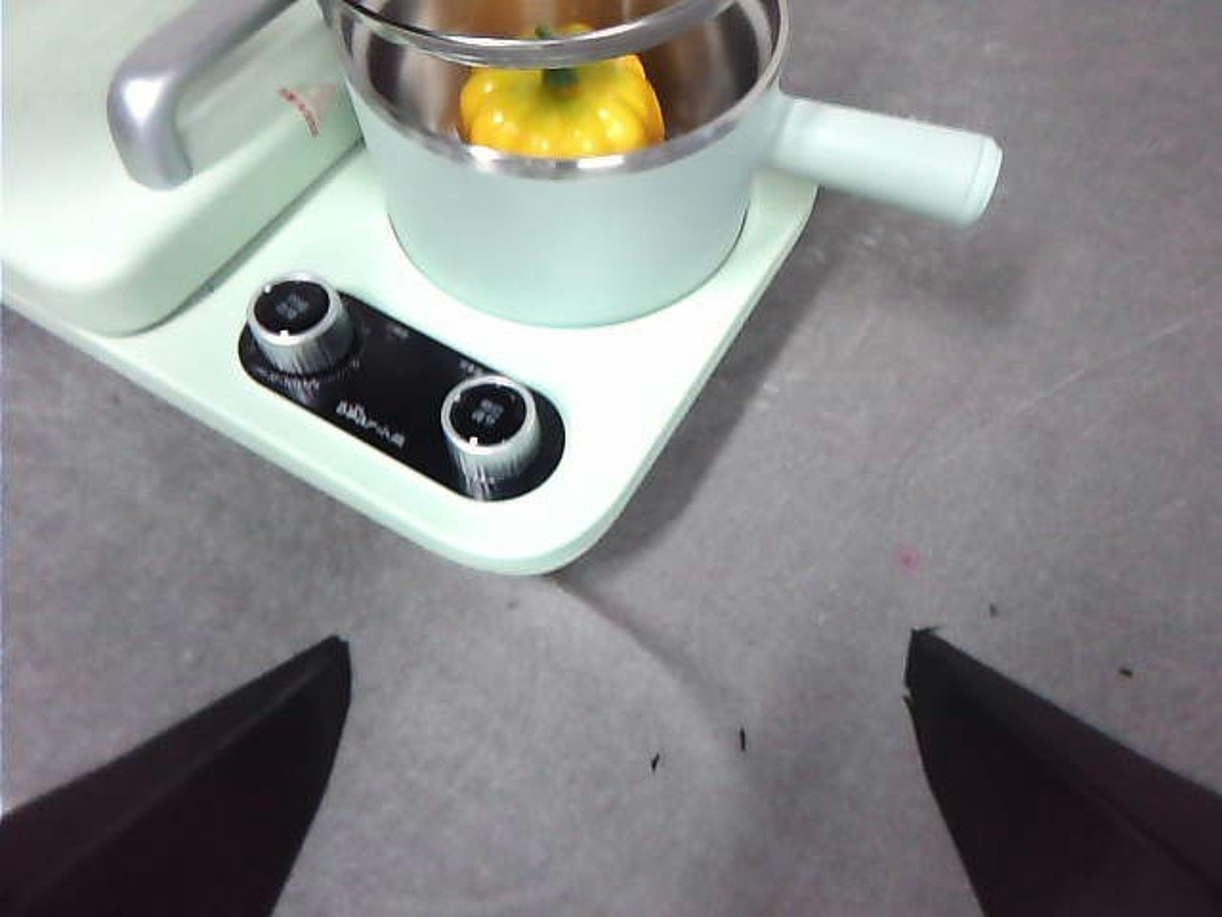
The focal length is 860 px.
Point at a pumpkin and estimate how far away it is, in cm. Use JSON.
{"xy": [564, 106], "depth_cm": 32.6}
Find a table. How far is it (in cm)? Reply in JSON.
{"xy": [993, 440], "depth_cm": 38.6}
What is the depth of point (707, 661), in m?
0.33
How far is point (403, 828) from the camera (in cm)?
30.2
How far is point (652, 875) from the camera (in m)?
0.30
